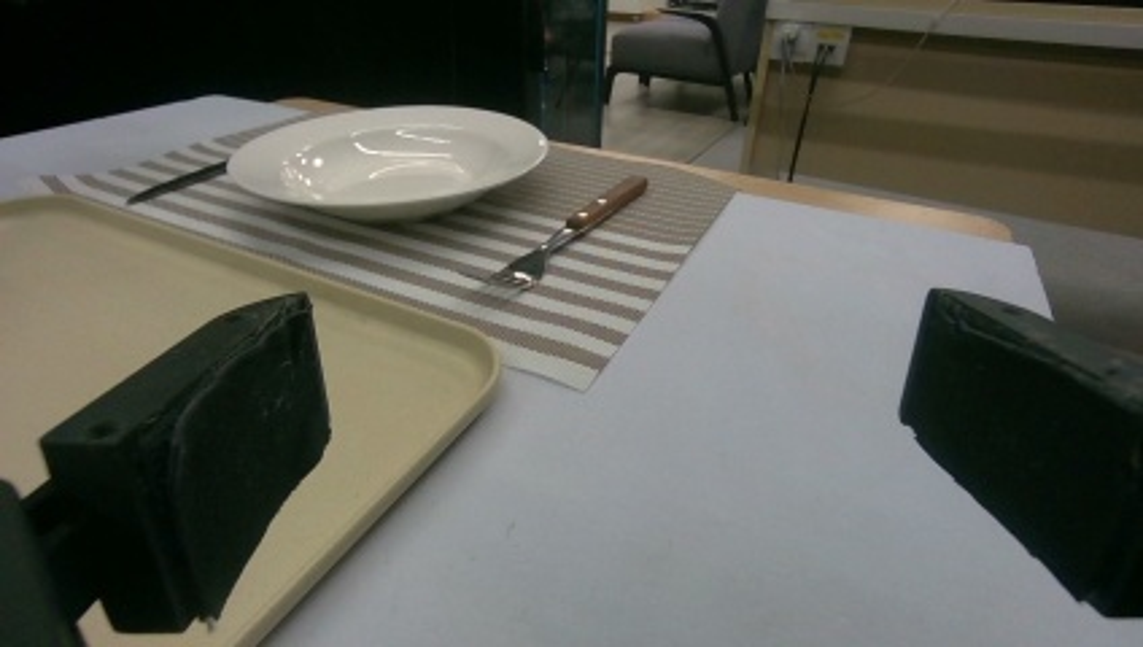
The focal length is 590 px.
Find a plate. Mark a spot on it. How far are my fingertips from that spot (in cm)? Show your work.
Where the fingertips would meet: pixel (617, 357), depth ≈ 11.2 cm
Plate: pixel (378, 165), depth ≈ 45.4 cm
Forward = object depth − fingertip depth = 45.4 − 11.2 = 34.2 cm
Right of the fingertips ≈ -15.8 cm
Down from the fingertips ≈ -12.9 cm
Total distance = √(forward² + right² + down²) = √(34.2² + (-15.8)² + (-12.9)²) = 39.8 cm
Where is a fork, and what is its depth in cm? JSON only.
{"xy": [521, 273], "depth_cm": 33.1}
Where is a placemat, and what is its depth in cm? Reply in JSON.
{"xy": [562, 324], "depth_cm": 29.3}
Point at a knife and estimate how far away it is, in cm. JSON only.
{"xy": [200, 176], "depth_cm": 44.9}
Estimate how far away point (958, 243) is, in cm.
37.3
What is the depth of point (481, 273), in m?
0.334
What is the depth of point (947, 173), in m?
1.342
